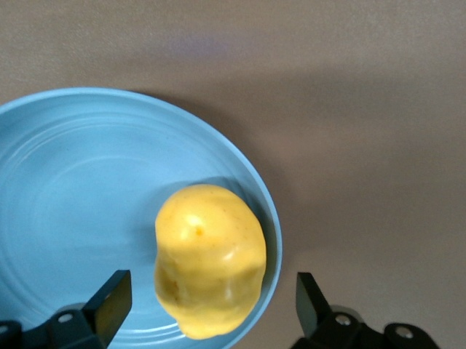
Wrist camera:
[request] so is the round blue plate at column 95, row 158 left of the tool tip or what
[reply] yes
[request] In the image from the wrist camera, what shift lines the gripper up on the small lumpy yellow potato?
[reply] left: 0.1 centimeters / up: 2.8 centimeters
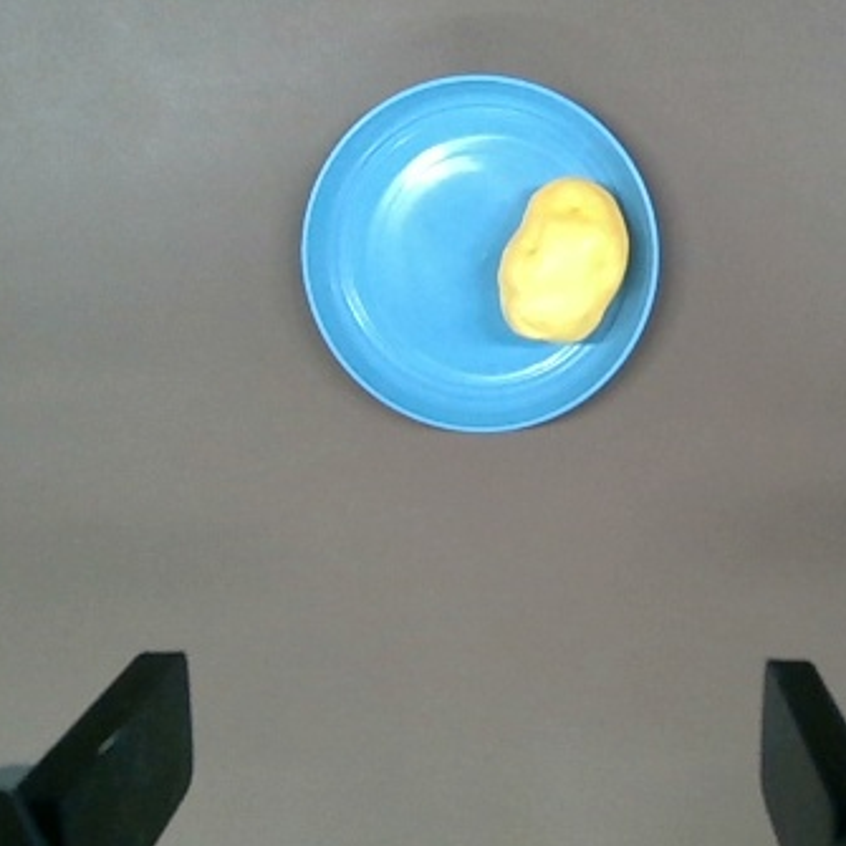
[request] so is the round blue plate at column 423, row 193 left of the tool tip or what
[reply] yes
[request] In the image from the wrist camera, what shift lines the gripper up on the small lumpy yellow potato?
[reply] right: 2.1 centimeters / up: 4.8 centimeters
